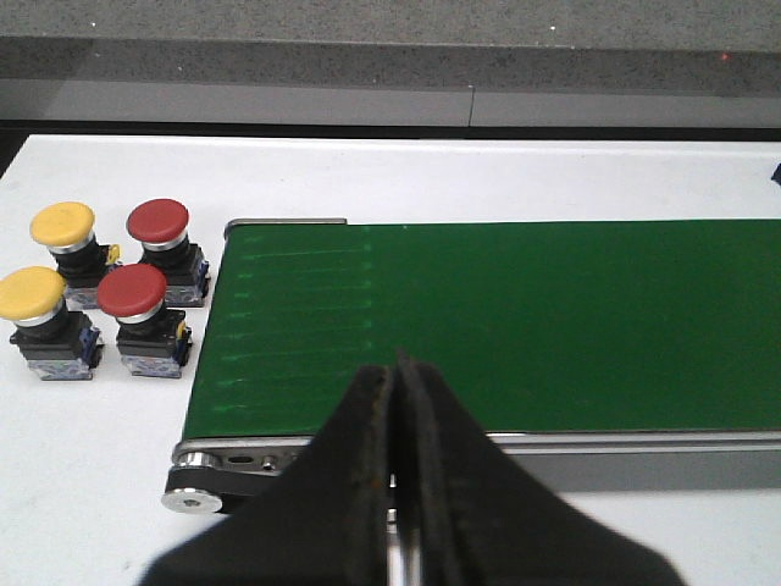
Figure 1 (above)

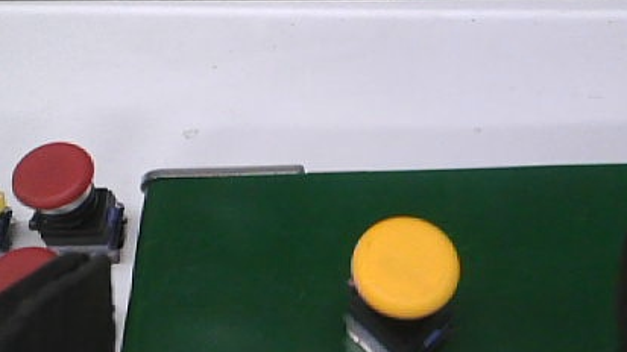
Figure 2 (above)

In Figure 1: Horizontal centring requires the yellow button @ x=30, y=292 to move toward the right.
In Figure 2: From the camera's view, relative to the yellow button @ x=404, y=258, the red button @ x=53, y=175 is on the left.
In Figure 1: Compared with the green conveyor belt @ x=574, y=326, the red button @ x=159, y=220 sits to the left in the photo.
